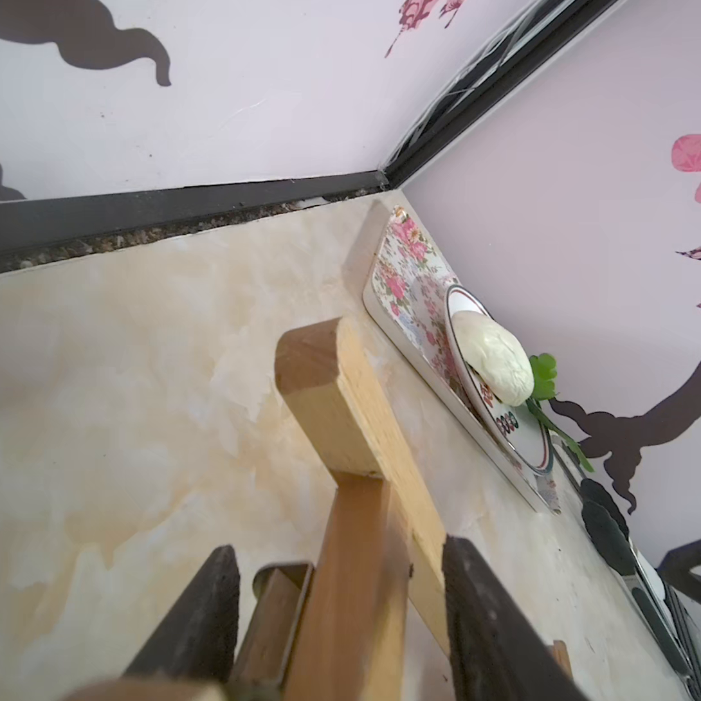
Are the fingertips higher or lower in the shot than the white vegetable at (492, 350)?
lower
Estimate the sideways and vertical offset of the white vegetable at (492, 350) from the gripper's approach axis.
right by 15.4 cm / down by 12.3 cm
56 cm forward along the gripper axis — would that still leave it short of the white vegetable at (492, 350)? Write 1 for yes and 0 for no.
0
